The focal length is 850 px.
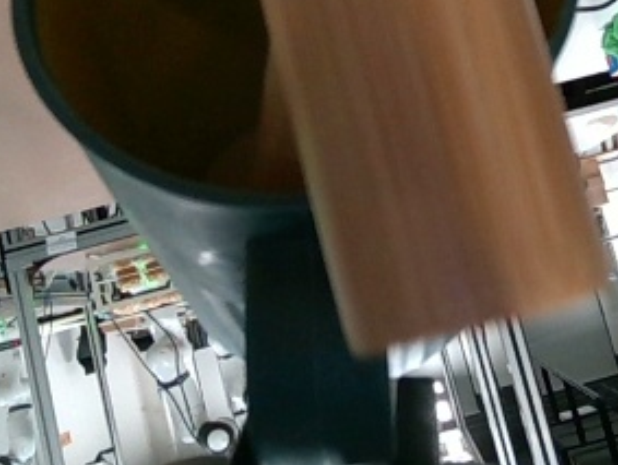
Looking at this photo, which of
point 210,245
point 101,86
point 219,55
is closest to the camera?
point 210,245

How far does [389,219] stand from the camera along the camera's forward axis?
72mm

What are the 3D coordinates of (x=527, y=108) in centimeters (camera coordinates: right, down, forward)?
(1.8, -1.0, 6.9)

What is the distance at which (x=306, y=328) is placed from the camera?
10.6 centimetres

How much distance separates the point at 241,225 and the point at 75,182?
1407mm

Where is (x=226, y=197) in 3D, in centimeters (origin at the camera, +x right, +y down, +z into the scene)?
(-1.0, -0.4, 10.2)

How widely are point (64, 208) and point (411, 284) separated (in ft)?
5.50

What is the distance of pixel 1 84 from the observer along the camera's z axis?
0.87m

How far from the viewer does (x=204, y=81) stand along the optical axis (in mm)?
177

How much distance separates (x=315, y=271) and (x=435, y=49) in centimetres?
4.3

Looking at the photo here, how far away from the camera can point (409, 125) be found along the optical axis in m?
0.07

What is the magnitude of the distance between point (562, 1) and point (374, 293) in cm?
6.3

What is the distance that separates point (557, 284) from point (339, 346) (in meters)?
0.04

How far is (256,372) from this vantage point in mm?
108

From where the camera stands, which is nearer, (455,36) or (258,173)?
(455,36)

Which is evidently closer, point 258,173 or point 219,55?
point 258,173

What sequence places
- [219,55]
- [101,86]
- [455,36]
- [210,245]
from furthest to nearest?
[219,55], [101,86], [210,245], [455,36]

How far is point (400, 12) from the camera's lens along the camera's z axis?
69 mm

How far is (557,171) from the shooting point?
2.75 inches

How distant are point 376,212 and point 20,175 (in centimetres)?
131.3

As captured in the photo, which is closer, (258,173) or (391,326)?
(391,326)

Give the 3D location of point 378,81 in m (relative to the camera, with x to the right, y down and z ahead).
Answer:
(0.006, -0.013, 0.071)

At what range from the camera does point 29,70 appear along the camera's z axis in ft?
0.37
